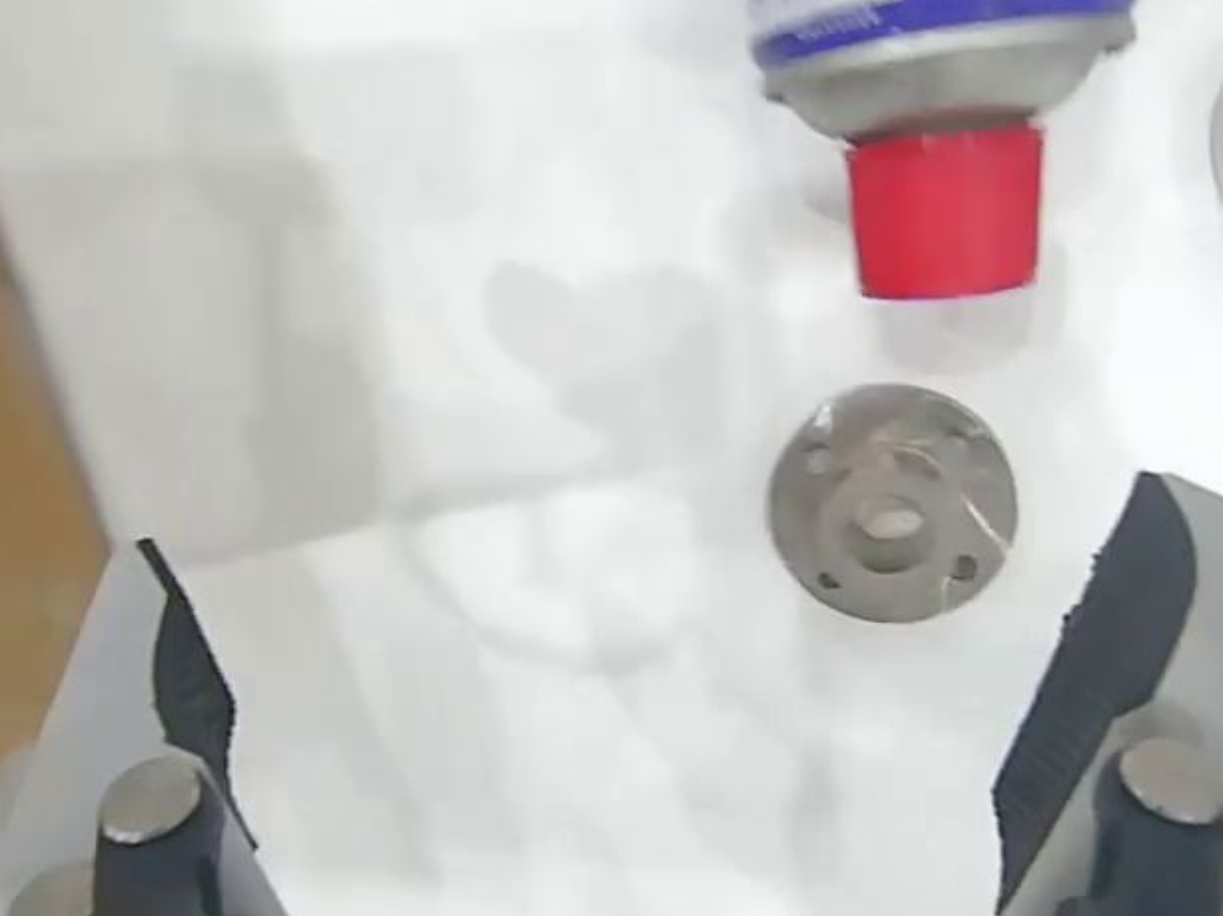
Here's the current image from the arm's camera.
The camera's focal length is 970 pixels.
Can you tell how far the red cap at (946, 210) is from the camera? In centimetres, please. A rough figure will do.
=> 17 centimetres.
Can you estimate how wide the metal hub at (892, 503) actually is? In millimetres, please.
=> 59 millimetres.
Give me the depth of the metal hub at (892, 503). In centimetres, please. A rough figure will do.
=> 23 centimetres.
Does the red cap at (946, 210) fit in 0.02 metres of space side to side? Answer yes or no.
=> No.
